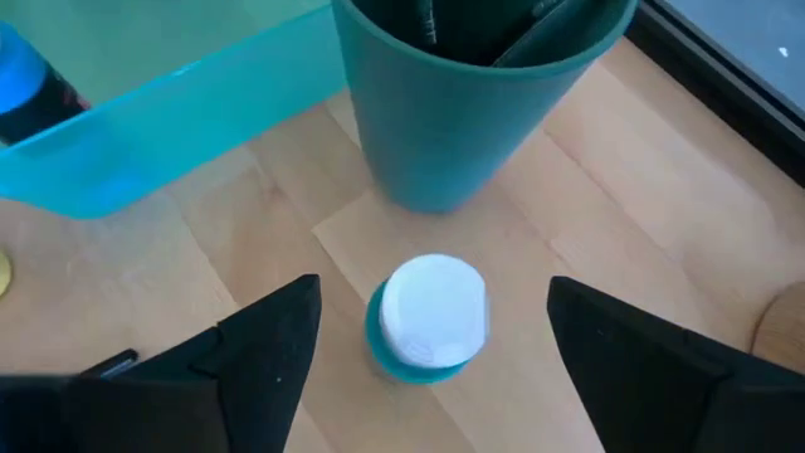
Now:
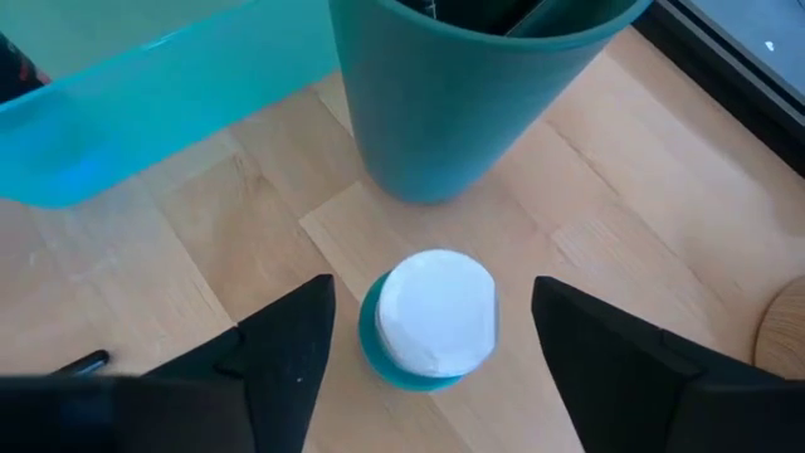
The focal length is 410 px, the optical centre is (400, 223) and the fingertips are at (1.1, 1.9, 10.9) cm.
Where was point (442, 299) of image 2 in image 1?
[438, 296]
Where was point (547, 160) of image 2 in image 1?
[546, 170]
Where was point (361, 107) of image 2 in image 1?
[370, 126]
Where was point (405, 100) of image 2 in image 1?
[409, 121]
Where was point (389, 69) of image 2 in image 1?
[394, 95]
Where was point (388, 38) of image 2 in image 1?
[392, 70]
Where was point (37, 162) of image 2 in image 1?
[75, 178]
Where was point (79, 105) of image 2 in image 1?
[115, 127]
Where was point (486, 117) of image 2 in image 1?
[481, 135]
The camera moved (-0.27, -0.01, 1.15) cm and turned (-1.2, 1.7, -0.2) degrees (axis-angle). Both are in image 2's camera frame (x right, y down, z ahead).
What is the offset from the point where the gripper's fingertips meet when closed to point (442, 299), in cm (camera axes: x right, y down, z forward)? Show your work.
In image 1: (438, 296)
Lens distortion: small
Corrected for the turn = (438, 296) rotated by (1.2, -1.7, 0.2) degrees = (425, 287)
Parallax in x = 425 - 442 = -17 px
Pixels from centre = 425 - 400 = 25 px
Depth = (focal length * move right - pixels from centre * move ahead) / parallax = (410 * (-0.27) - 25 * 1.15) / (-17) = (-110.7 - 28.75) / (-17) = -139.45 / (-17) = 8.2 cm
Right of the camera = (x - centre x) * depth / focal length = (442 - 400) * 8.2 / 410 = 0.8 cm
Down from the camera = (y - centre y) * depth / focal length = (299 - 223) * 8.2 / 410 = 1.5 cm
Offset = (right, down, depth) - fingertips = (0.8, 1.5, 8.2) - (1.1, 1.9, 10.9) = (-0.3, -0.4, -2.7) cm
Would closing now pinch that exact spot? maybe
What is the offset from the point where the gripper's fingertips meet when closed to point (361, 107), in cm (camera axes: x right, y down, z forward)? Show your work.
In image 1: (370, 126)
Lens distortion: small
Corrected for the turn = (370, 126) rotated by (1.2, -1.7, 0.2) degrees = (358, 116)
Parallax in y = 116 - 107 = 9 px, too small to triangulate
Depth by eye ~ 13.8 cm
Right of the camera = (x - centre x) * depth / focal length = (361 - 400) * 13.8 / 410 = -1.3 cm
Down from the camera = (y - centre y) * depth / focal length = (107 - 223) * 13.8 / 410 = -3.9 cm
Offset = (right, down, depth) - fingertips = (-1.3, -3.9, 13.8) - (1.1, 1.9, 10.9) = (-2.4, -5.8, 2.9) cm
Would closing now pinch that exact spot? no
